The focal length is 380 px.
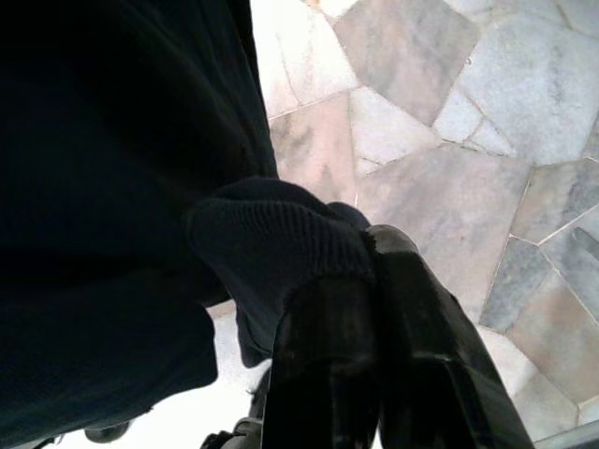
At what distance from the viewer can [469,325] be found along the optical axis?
63mm

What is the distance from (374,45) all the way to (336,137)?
0.228 metres

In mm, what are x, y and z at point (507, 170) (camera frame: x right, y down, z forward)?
(417, -102, 745)

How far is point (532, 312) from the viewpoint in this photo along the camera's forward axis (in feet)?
2.254

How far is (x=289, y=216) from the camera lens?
7.1 cm

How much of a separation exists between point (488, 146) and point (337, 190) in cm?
32.0

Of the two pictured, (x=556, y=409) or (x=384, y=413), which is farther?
(x=556, y=409)

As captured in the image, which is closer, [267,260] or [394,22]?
[267,260]

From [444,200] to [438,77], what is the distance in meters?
0.267

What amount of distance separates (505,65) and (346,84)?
0.343 metres

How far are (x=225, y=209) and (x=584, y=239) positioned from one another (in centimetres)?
84.6

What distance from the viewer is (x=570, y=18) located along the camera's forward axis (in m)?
0.816

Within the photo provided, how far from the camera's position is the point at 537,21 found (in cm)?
81.5

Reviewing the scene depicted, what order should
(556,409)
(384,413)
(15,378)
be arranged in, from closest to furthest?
1. (384,413)
2. (15,378)
3. (556,409)

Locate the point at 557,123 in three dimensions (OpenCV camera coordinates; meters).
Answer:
(0.533, -0.203, 0.768)

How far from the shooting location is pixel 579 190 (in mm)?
735

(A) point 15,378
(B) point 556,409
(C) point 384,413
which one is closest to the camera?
(C) point 384,413

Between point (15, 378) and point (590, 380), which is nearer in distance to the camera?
point (15, 378)

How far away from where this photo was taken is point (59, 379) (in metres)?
0.091

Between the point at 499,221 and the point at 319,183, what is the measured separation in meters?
0.353

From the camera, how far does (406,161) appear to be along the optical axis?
0.745 metres

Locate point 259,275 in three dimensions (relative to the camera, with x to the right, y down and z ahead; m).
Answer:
(-0.008, 0.011, 0.077)

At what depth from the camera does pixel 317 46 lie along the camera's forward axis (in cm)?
79.7
